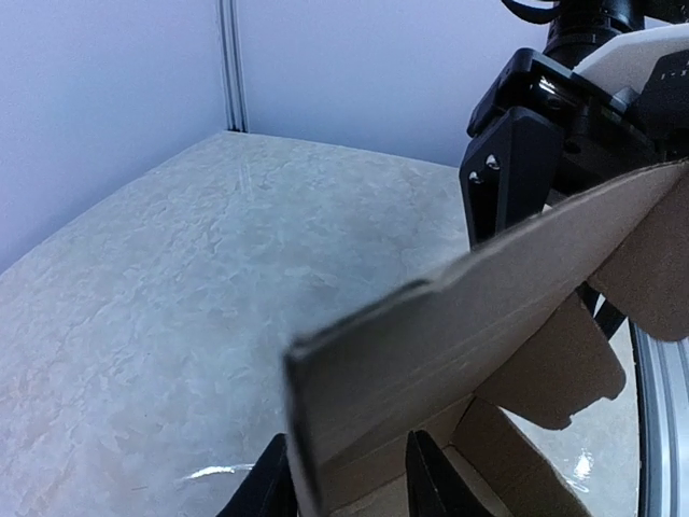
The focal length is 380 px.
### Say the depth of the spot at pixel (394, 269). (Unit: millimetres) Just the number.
369

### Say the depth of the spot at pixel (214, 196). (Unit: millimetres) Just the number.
490

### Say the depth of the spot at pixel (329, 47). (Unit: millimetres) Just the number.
602

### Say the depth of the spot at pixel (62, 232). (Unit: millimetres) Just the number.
433

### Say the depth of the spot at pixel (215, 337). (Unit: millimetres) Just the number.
300

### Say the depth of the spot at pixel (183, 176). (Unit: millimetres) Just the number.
548

